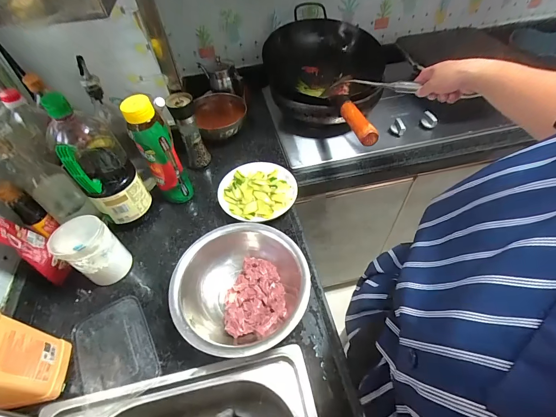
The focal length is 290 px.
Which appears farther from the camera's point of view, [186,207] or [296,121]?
[296,121]

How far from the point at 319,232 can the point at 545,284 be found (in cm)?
79.9

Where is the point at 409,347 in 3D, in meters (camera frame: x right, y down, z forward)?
(0.098, 0.104, 0.220)

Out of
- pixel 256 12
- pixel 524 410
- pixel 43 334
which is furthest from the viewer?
pixel 256 12

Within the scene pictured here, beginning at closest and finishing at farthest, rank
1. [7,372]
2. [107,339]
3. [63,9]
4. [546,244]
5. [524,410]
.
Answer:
[524,410] < [546,244] < [63,9] < [7,372] < [107,339]

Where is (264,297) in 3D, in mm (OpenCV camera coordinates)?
(-22, 154, 505)

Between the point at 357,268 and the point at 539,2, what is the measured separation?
3.859 feet

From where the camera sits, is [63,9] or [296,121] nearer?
[63,9]

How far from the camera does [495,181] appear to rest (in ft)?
0.78

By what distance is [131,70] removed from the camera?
0.69m

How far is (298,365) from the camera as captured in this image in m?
0.47

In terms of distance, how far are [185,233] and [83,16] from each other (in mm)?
417

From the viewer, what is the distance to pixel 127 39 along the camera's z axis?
25.47 inches

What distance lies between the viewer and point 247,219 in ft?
2.09

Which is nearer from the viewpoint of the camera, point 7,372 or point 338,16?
point 7,372

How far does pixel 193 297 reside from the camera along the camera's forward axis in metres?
0.51

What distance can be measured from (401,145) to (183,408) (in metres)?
0.78

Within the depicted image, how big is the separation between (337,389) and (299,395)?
6.0 centimetres

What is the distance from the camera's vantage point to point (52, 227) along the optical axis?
1.892 ft

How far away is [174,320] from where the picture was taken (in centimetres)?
45.4

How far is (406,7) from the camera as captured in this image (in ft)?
3.04

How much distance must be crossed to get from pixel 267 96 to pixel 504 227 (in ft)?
2.70

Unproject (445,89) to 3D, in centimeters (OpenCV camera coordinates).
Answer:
(29.1, -20.7, 50.9)
